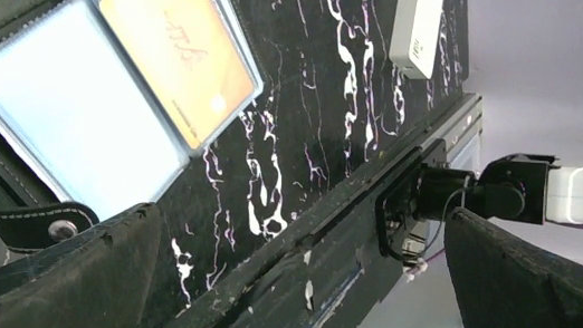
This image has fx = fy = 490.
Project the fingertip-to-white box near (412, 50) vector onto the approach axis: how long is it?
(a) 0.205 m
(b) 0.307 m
b
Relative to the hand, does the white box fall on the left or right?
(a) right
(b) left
a
